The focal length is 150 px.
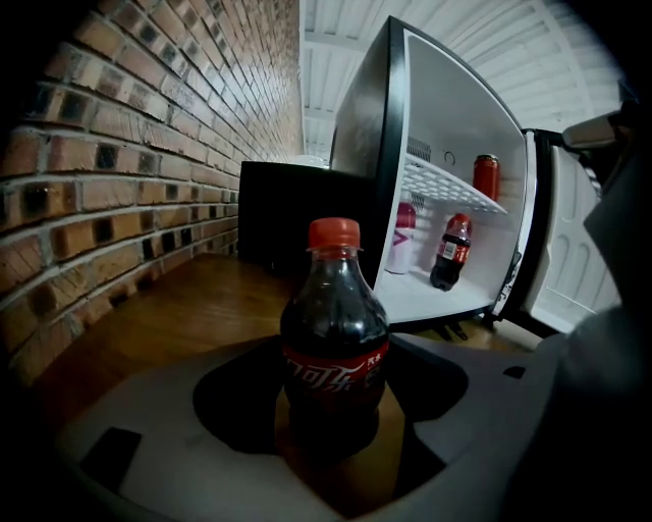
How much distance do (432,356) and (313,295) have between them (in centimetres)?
7.4

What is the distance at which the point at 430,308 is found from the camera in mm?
220

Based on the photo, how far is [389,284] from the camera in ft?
0.925

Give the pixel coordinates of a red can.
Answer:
(488, 176)

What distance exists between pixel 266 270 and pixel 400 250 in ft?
1.082

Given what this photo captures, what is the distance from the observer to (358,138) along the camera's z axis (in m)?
0.179

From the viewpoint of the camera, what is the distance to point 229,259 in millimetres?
417

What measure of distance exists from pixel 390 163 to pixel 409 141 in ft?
1.015

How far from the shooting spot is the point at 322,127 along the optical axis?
251.5 cm

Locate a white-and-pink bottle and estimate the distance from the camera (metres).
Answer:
(402, 238), 0.305 metres

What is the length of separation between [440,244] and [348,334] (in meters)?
0.307

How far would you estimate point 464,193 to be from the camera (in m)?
0.219

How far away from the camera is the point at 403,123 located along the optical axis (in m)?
0.114

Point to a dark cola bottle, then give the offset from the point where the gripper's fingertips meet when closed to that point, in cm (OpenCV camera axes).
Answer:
(335, 342), offset (-0.4, -1.0, -3.5)

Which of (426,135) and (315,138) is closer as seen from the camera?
(426,135)

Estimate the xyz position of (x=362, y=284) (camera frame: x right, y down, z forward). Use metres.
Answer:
(0.022, 0.016, 0.095)

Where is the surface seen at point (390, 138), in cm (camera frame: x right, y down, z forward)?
(5.9, -11.5, 11.7)

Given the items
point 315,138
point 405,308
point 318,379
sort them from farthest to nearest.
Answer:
point 315,138, point 405,308, point 318,379

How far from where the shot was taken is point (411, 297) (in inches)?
9.73
